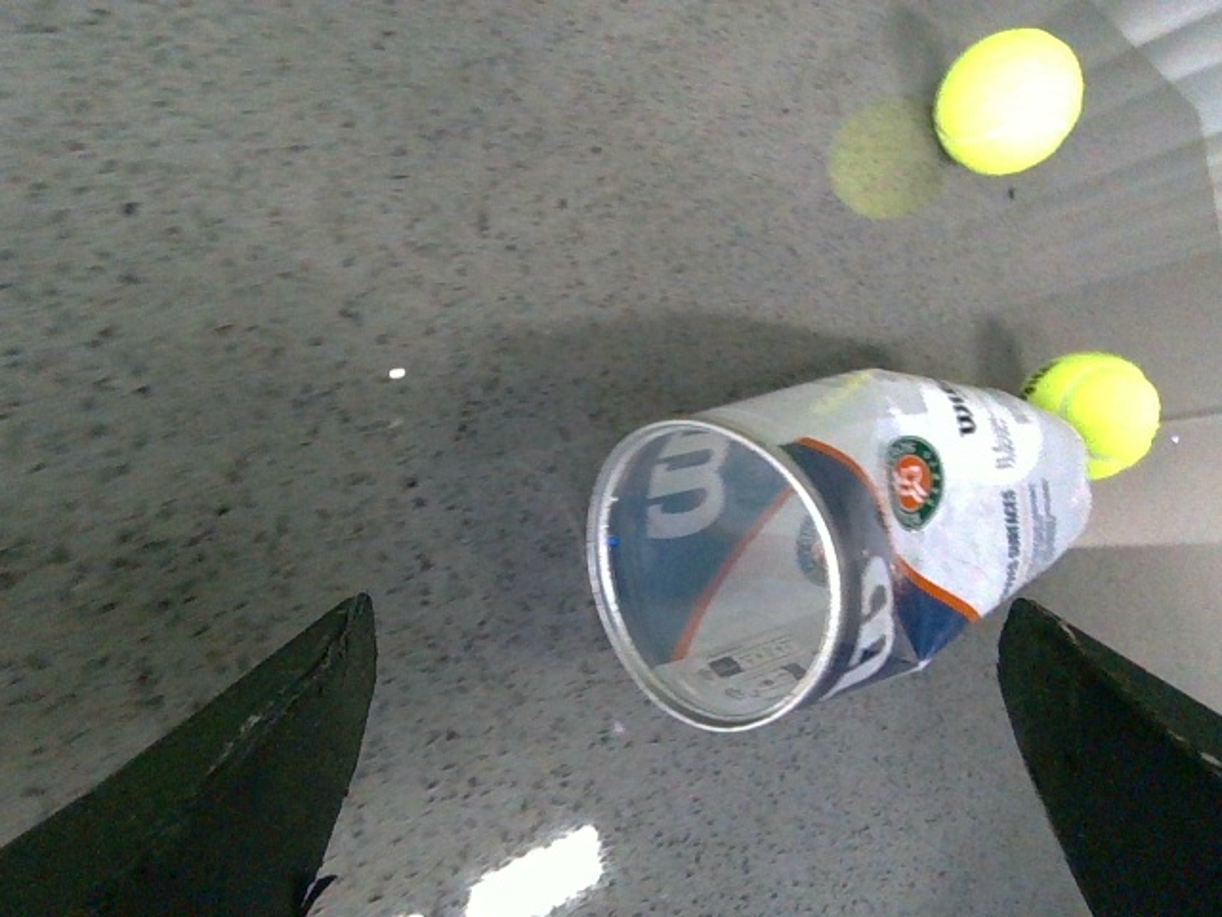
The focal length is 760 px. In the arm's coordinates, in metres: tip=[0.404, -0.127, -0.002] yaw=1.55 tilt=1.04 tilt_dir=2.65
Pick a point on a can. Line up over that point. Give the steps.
Can: at (936, 488)
Spot straight below the gripper: (395, 671)
Gap right in the picture ≈ 0.125 m
Gap up in the picture ≈ 0.055 m
Picture right, in the arm's axes = (cos(yaw), sin(yaw)) = (cos(1.55), sin(1.55)) = (0.021, 1.000)
Picture up, in the arm's axes = (-sin(yaw), cos(yaw)) = (-1.000, 0.021)
Move = gap right × picture right + gap up × picture up = 0.125 × (0.021, 1.000) + 0.055 × (-1.000, 0.021) = (-0.052, 0.126) m
New position = tip + move = (0.404, -0.127) + (-0.052, 0.126) = (0.352, -0.001) m
Distance to move = √((-0.052)² + 0.126²) = 0.136 m
Lined up before the move (within 0.02 m)? 0.136 ≥ 0.02, so no
